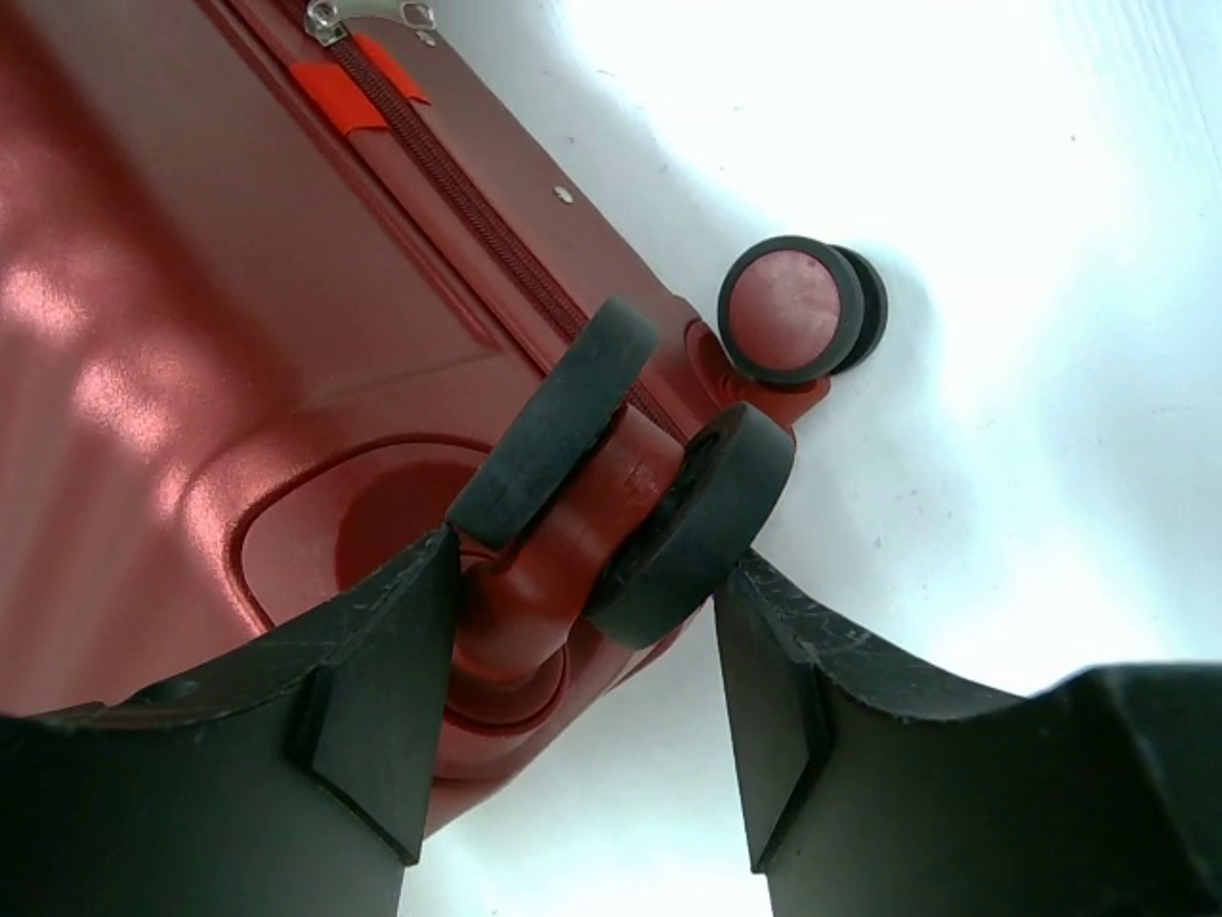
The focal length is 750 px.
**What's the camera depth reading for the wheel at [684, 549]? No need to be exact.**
approximately 12 cm

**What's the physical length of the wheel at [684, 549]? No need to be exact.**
approximately 5 cm

